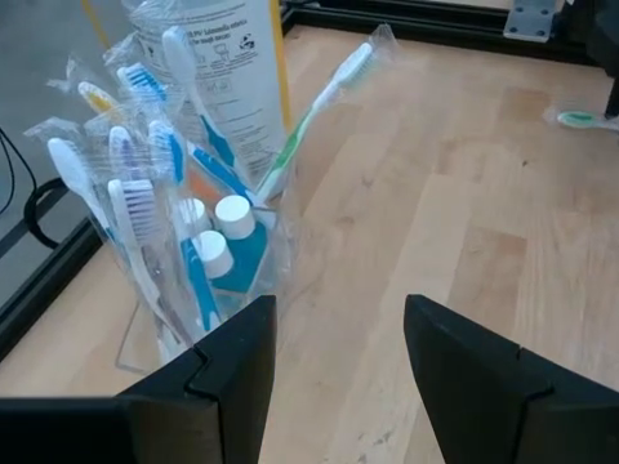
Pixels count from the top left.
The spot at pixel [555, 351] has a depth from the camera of 292 millimeters.
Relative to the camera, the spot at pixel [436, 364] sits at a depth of 86 millimeters.
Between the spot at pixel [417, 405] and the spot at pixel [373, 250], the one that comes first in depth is the spot at pixel [417, 405].
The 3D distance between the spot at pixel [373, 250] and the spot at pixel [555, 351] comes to 149 millimeters.
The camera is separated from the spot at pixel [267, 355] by 90 millimeters.
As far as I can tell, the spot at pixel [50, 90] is 2153 millimeters from the camera.
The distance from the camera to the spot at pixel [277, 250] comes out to 353 millimeters.
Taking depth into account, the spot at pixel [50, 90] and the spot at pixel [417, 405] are 2511 millimeters apart.
